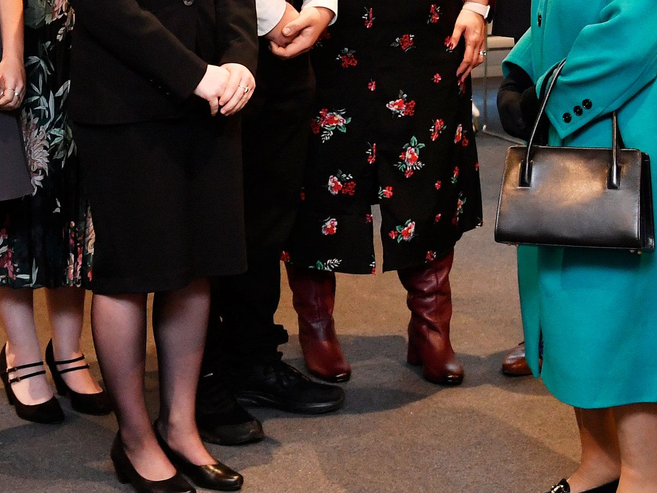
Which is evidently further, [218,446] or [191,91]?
[218,446]

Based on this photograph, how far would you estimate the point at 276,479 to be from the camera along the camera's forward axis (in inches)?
134

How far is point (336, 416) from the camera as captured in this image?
3.84m

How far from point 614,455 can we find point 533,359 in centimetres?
30

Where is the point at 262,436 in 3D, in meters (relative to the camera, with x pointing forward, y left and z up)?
(3.66, 0.16, -0.45)

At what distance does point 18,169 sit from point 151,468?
0.74 m

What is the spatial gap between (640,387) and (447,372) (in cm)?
117

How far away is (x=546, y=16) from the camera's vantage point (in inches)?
116

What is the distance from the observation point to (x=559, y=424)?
12.4 feet

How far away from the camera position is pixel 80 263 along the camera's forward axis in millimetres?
3668

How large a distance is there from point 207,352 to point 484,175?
10.2 ft

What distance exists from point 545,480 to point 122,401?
3.01 ft

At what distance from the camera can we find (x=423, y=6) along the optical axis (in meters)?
3.87

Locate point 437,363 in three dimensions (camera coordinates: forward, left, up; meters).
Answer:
(4.06, -0.27, -0.30)

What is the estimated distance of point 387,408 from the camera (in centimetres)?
389

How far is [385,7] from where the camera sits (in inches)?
150

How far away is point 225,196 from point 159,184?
0.53 feet

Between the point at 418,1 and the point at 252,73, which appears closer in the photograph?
the point at 252,73

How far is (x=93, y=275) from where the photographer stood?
3.10 m

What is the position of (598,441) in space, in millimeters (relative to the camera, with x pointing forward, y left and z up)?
(3194, -524, -381)

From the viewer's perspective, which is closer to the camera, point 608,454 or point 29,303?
point 608,454
